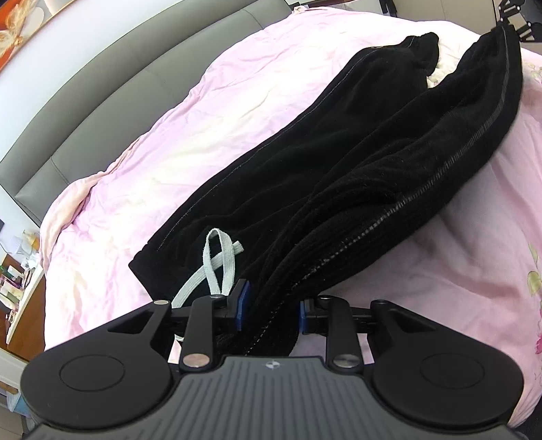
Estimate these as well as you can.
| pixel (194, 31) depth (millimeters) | 982 |
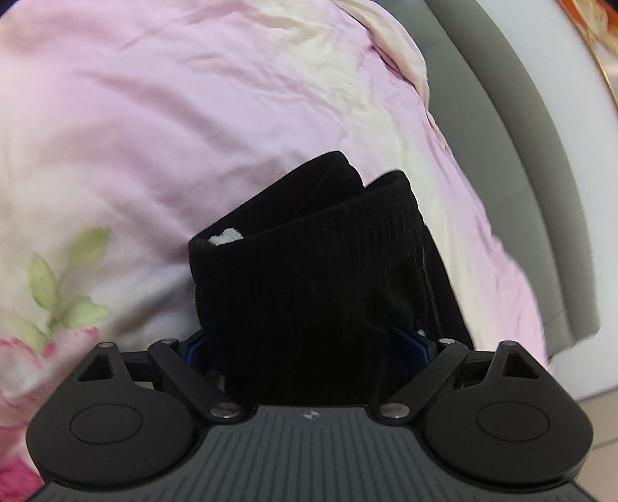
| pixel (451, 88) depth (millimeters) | 794 |
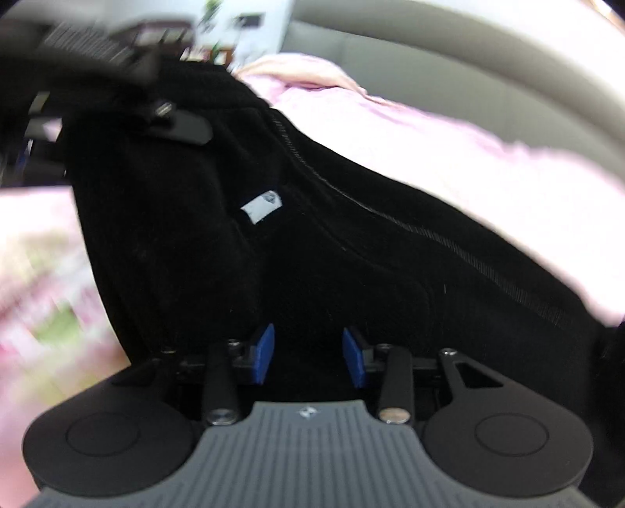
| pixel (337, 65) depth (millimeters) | 914 |
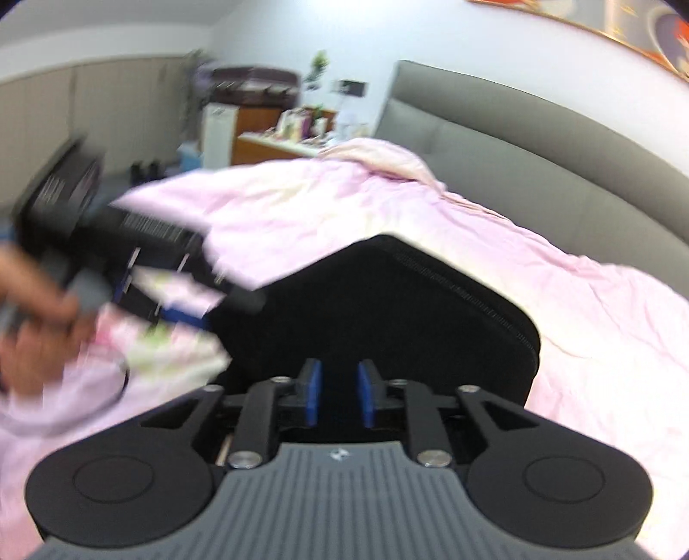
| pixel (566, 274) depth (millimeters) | 608 |
